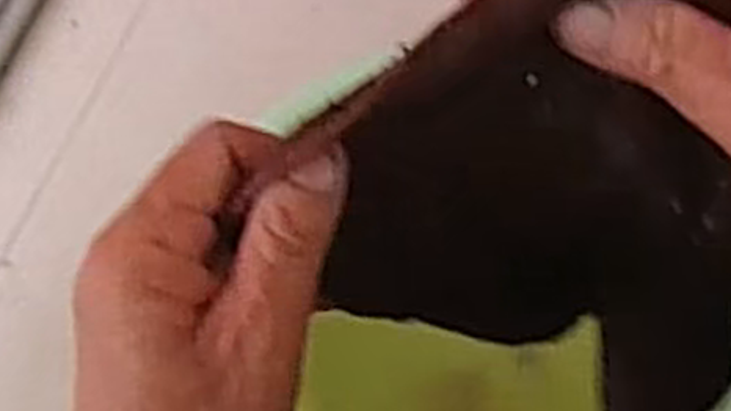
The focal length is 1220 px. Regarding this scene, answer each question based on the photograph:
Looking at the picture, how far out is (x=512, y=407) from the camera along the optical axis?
852 millimetres

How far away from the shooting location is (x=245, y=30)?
0.980 meters

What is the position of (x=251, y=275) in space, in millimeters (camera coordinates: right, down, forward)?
(-30, 18, 318)

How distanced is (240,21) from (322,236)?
67.9cm

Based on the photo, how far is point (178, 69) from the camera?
979 millimetres

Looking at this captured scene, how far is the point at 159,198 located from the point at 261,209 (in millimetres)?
28

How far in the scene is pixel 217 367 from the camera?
1.017 ft

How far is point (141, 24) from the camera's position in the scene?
97.8 cm

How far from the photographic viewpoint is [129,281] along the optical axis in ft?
1.034

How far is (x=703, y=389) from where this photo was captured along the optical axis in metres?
0.475

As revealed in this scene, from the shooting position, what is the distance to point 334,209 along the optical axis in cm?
32.7

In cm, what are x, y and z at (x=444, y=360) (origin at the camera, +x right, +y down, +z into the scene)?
(5.6, 10.9, 86.2)

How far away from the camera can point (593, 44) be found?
32.2cm

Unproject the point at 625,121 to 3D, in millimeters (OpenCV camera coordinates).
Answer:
(74, -24, 348)
